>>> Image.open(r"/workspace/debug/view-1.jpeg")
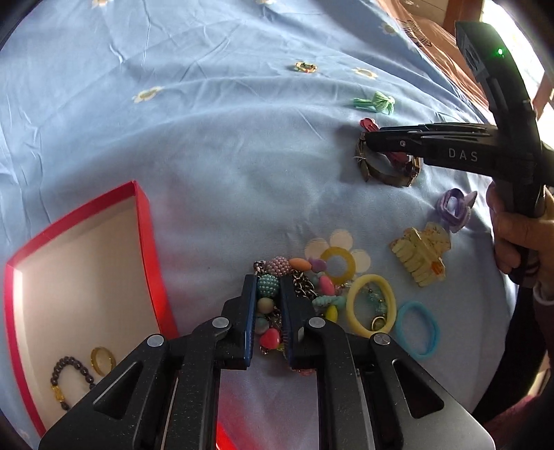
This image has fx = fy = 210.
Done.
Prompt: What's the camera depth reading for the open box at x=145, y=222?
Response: 13.0 cm

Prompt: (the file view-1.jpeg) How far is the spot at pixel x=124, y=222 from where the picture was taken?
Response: 14.3 cm

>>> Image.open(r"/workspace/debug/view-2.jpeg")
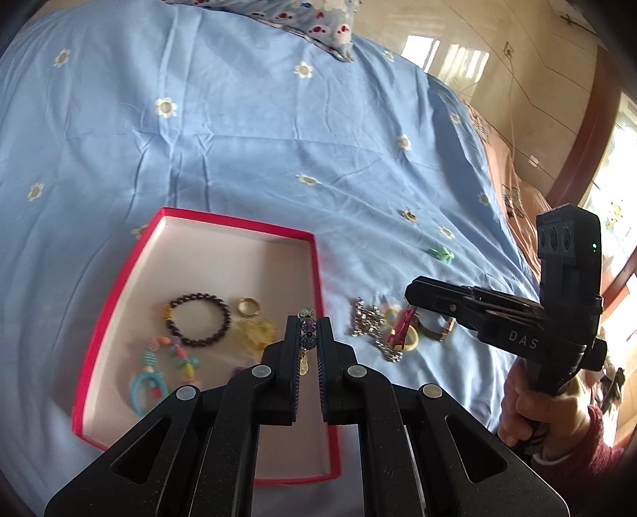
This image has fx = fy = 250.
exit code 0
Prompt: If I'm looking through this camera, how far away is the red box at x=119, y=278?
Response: 19.0 cm

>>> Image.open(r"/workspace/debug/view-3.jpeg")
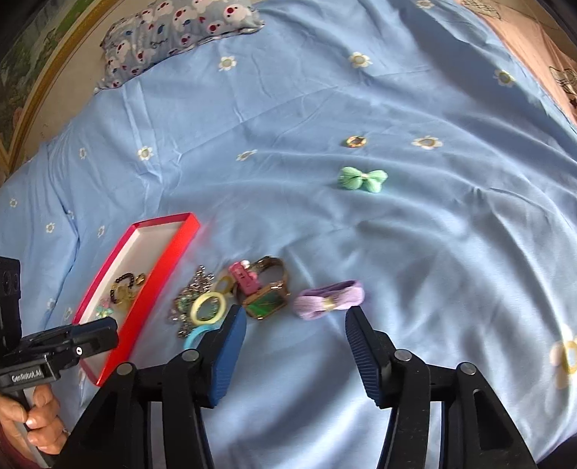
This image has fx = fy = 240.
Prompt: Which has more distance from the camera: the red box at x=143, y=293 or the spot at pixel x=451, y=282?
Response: the red box at x=143, y=293

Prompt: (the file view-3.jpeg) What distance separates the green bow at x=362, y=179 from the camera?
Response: 22.6 cm

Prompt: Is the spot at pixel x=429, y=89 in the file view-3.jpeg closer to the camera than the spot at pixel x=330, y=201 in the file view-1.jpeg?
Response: nope

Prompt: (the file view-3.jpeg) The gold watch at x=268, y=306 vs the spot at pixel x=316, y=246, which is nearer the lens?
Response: the gold watch at x=268, y=306

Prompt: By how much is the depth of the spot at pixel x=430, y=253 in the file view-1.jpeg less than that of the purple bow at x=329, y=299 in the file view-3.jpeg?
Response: 4.7 cm

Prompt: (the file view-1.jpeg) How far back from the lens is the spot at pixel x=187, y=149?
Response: 16.7 cm

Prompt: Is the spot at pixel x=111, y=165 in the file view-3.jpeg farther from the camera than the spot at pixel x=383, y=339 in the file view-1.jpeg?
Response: yep

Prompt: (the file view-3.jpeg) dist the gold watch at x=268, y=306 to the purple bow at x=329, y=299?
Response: 6.0 cm

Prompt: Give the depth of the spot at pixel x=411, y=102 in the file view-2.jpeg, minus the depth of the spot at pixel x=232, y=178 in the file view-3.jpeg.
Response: 17.6 cm

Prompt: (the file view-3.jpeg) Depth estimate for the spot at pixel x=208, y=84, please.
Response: 49.6 cm

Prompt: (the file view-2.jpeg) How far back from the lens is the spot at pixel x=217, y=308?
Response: 23.8 cm

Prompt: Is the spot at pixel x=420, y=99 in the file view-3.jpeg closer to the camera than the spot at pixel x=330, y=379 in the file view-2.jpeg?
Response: nope

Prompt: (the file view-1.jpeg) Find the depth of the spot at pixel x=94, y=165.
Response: 15.9 cm

